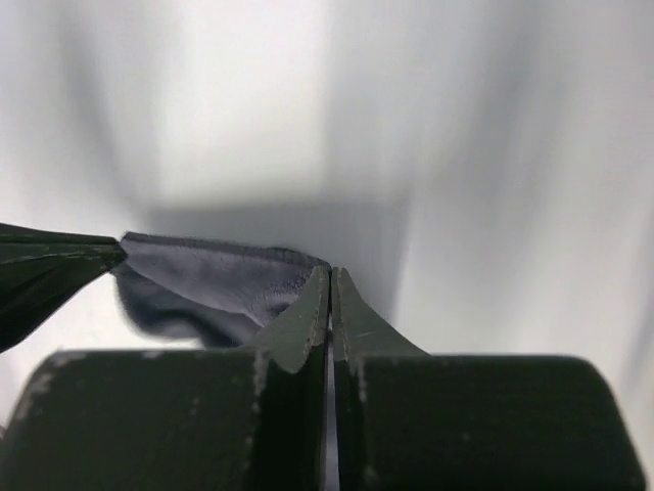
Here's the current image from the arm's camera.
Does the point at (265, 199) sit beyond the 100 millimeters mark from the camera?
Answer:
Yes.
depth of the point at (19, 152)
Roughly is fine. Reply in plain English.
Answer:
That's 347 millimeters.
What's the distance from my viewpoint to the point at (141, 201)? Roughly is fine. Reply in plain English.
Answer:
Looks like 295 millimeters.
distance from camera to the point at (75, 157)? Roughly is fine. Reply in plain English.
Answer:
316 millimeters.
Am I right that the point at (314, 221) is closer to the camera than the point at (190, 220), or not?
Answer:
Yes.
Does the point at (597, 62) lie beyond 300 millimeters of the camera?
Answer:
No.
